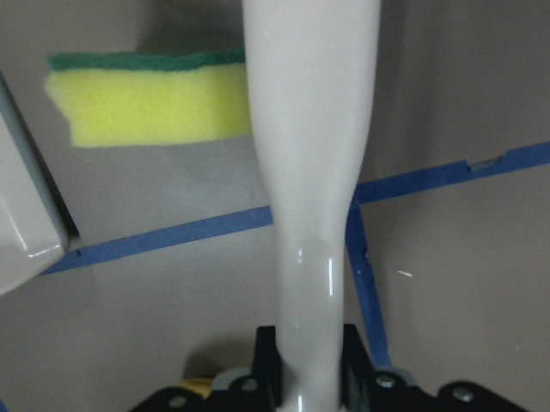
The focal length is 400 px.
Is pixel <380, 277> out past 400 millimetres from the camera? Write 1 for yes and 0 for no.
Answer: 0
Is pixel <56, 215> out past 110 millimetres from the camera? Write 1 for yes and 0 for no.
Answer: 1
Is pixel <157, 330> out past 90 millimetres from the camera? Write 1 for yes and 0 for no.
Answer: 1
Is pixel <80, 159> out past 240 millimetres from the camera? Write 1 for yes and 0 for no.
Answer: 0
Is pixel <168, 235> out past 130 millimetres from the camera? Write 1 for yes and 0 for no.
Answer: 1
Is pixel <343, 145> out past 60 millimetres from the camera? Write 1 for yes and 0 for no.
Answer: 1
